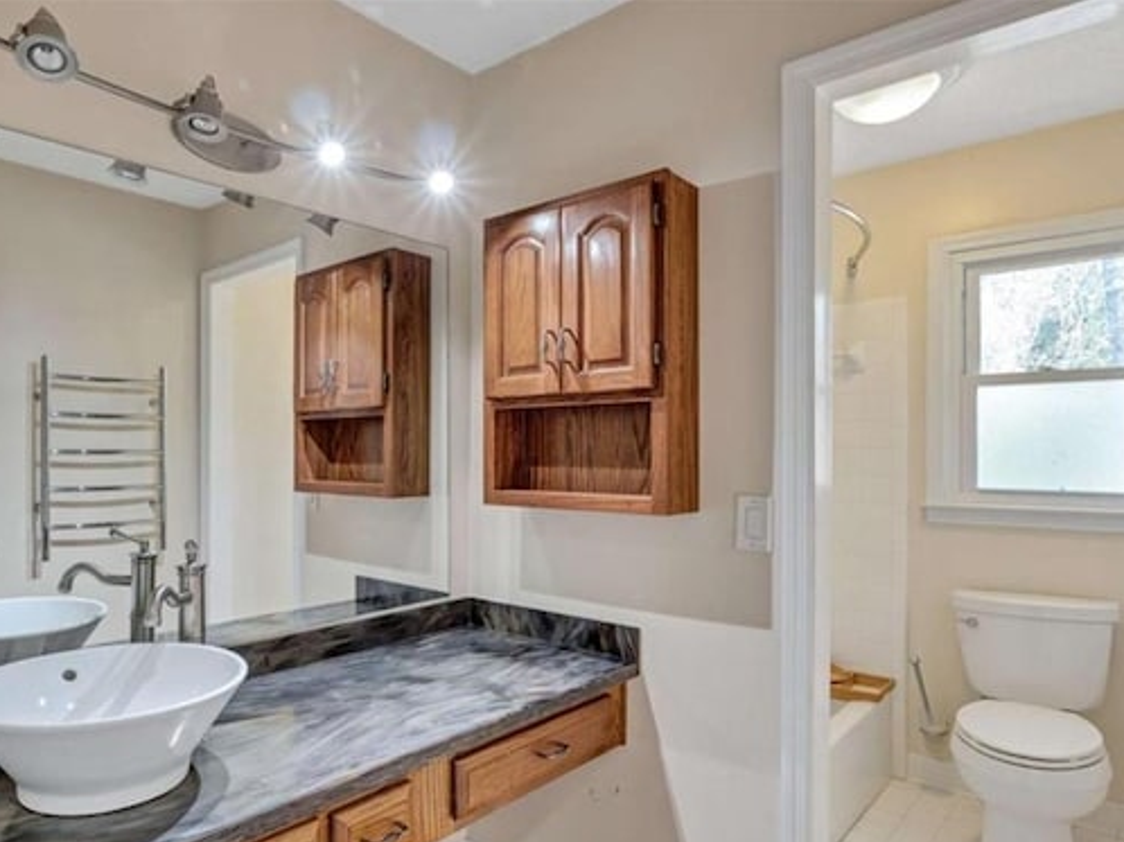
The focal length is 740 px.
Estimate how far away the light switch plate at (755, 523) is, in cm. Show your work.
Edges: (753, 494), (752, 552)
Actual size ≈ 12.8 cm
Apparent size = √((753 - 752)² + (552 - 494)²) = 58 px
Distance from the camera = focal length · actual size / apparent size = 740 · 12.8 / 58 = 163.3 cm
